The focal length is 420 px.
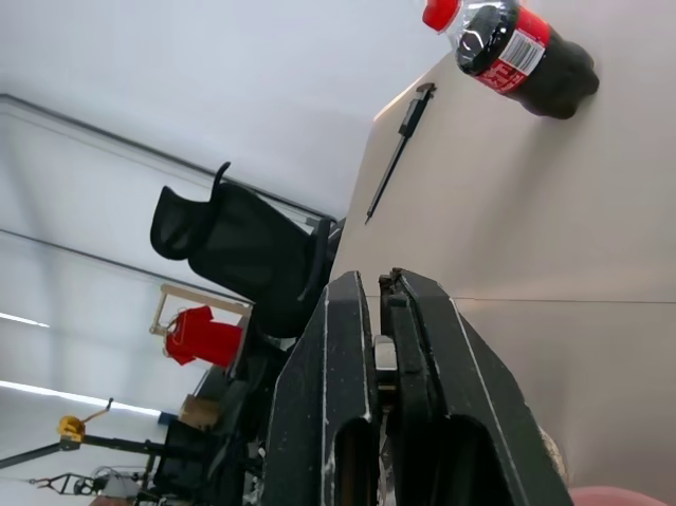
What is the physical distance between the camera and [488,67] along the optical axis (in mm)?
327

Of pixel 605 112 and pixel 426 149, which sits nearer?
pixel 605 112

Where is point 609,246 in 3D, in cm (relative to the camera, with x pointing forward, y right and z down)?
(29.0, 18.9, -0.4)

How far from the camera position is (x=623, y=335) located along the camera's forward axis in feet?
0.859

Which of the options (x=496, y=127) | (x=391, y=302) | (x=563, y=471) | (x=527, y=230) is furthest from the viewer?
(x=496, y=127)

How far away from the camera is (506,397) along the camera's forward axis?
2.38 inches

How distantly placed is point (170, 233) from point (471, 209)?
0.950 metres

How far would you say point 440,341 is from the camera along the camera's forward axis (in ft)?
0.219

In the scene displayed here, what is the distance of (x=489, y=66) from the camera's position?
0.326 meters

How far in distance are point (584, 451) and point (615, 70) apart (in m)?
0.290

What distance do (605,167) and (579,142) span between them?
41mm

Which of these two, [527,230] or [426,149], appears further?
[426,149]

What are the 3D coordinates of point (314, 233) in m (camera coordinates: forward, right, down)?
(1.085, -0.060, -0.049)

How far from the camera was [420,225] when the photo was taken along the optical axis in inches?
21.43

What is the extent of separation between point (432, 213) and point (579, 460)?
1.049 ft

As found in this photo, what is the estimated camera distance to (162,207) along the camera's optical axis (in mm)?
1130

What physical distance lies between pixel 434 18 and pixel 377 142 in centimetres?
47.7

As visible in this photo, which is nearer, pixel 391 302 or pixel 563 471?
pixel 391 302

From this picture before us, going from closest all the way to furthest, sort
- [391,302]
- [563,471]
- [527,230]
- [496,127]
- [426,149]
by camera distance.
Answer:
[391,302] < [563,471] < [527,230] < [496,127] < [426,149]

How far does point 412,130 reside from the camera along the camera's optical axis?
2.169ft

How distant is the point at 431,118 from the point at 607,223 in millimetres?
372

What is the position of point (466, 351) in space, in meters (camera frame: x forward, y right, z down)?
(0.066, 0.020, 0.015)

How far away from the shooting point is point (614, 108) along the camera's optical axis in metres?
0.325
